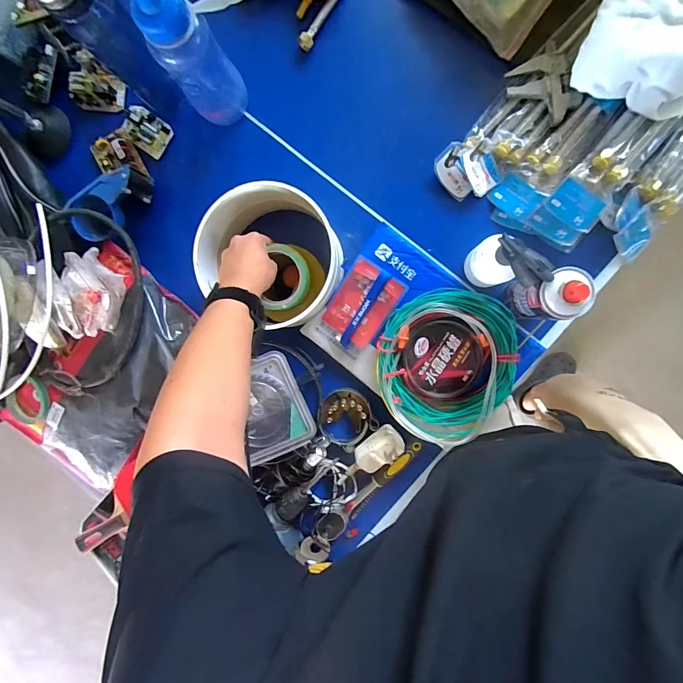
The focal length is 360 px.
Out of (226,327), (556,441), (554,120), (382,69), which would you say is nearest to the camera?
(226,327)

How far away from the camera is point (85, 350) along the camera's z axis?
639mm

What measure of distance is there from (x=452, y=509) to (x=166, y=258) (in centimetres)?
63.6

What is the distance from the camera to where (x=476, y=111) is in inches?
21.93

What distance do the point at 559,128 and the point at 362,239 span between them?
33.6cm

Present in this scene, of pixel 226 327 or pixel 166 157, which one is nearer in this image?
pixel 226 327

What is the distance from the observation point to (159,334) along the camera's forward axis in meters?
0.61

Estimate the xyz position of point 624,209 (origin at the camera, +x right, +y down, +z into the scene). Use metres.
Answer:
(0.426, -0.199, 0.537)

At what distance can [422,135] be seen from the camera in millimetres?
582

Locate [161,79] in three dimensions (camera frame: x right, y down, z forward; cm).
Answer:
(-29.2, -42.6, 58.0)

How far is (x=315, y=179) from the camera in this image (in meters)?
0.63

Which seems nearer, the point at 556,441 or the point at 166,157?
the point at 556,441

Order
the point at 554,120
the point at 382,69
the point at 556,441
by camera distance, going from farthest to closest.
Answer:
the point at 382,69 > the point at 554,120 > the point at 556,441

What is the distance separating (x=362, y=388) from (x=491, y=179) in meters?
0.40

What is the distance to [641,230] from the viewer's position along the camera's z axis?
1.762ft

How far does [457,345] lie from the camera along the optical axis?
22.05 inches

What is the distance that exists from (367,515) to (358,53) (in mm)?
791

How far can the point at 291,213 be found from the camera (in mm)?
584

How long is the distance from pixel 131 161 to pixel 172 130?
0.309ft

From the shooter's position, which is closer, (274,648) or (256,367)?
(274,648)

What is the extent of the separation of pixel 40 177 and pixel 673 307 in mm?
1845

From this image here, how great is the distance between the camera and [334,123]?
2.027 feet

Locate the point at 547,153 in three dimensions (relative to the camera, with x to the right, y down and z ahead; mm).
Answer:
(313, -284, 541)
